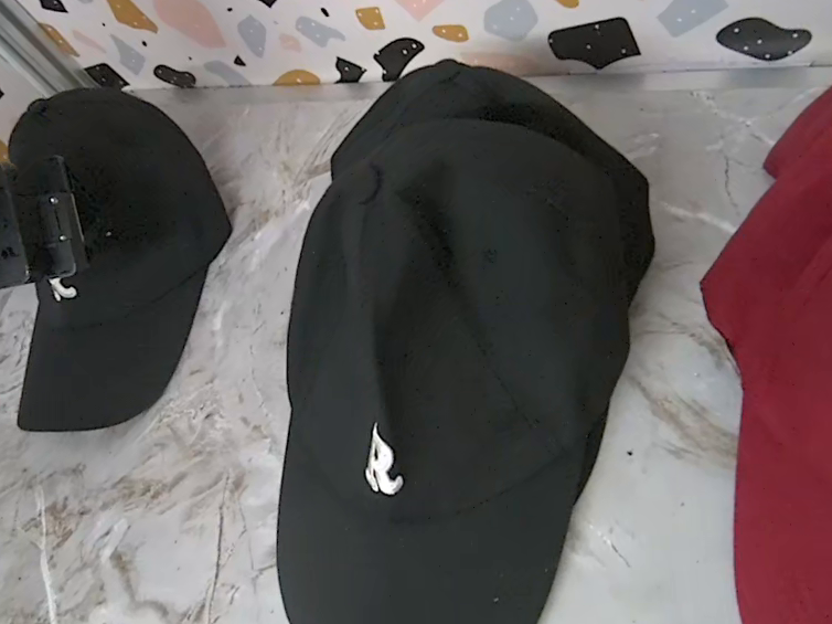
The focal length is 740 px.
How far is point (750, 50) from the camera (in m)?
0.441
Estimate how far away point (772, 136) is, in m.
0.406
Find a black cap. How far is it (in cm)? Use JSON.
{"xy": [467, 278], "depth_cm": 35.6}
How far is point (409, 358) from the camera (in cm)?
36.5
